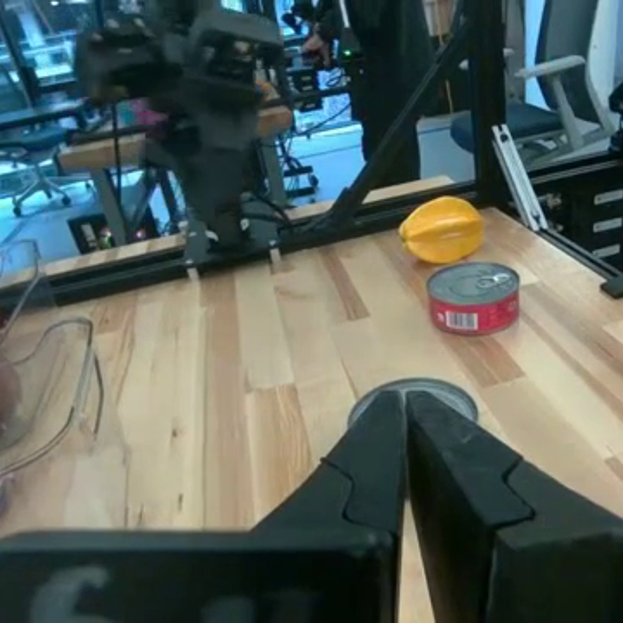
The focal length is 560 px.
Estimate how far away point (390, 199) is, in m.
0.800
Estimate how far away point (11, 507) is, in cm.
39.9
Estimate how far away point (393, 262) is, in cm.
66.5
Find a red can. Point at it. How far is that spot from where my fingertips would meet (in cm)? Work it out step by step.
Where the fingertips would meet: pixel (408, 415), depth: about 11.0 cm
Red can: pixel (475, 288), depth: about 50.7 cm
Ahead = object depth - fingertip depth = 50.7 - 11.0 = 39.7 cm
Right of the fingertips: about 9.7 cm
Down from the fingertips: about -4.5 cm
Total distance = sqrt(ahead^2 + right^2 + down^2) = sqrt(39.7^2 + 9.7^2 + (-4.5)^2) = 41.1 cm
